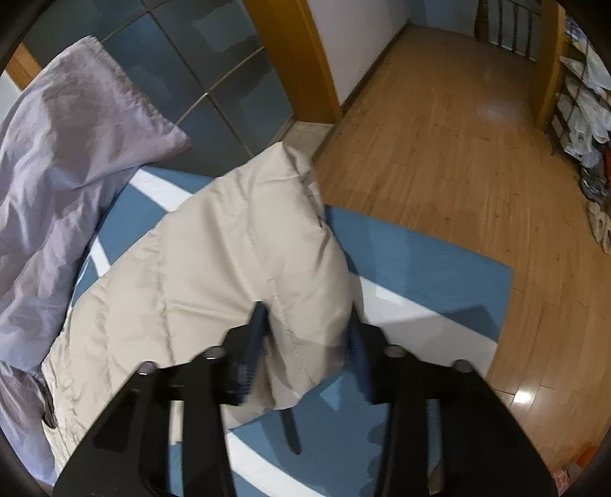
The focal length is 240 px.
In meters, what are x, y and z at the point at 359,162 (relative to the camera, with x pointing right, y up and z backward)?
(0.259, 0.402, -1.036)

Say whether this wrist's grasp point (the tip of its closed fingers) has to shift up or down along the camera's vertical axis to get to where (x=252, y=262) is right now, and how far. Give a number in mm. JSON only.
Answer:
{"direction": "up", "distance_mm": 29}

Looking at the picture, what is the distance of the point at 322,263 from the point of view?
10.5 centimetres

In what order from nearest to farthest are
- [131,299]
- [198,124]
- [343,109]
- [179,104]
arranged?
[131,299] < [179,104] < [198,124] < [343,109]

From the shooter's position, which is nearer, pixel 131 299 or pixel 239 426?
pixel 239 426

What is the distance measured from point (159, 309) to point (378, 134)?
1.232 metres

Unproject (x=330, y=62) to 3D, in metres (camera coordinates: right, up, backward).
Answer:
(0.138, 0.979, -0.955)

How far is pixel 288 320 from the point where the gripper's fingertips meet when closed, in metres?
0.029

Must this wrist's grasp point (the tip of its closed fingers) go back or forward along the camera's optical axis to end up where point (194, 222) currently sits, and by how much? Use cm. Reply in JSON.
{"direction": "forward", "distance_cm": 2.3}

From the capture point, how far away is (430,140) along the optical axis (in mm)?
967

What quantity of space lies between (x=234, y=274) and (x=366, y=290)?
0.074 m

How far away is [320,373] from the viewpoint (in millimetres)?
95

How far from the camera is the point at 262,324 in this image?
99mm

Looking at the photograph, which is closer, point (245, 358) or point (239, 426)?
point (245, 358)

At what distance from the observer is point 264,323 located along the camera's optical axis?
0.337 feet

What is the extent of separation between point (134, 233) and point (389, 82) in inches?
68.68

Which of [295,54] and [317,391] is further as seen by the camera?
[295,54]

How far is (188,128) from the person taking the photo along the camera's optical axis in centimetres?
82.2

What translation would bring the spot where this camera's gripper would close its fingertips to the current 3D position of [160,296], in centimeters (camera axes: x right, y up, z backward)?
(-10.3, 0.2, -1.4)

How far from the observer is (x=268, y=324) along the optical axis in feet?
0.360

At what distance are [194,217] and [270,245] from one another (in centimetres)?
7.4

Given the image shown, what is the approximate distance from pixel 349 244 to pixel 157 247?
0.493ft

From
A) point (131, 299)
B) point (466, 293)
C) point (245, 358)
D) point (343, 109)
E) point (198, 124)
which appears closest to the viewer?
point (245, 358)

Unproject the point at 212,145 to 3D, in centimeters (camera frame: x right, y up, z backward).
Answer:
(-42.1, 47.6, -96.0)

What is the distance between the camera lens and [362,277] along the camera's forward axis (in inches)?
4.63

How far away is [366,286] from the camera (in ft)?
0.377

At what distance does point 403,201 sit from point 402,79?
1108 millimetres
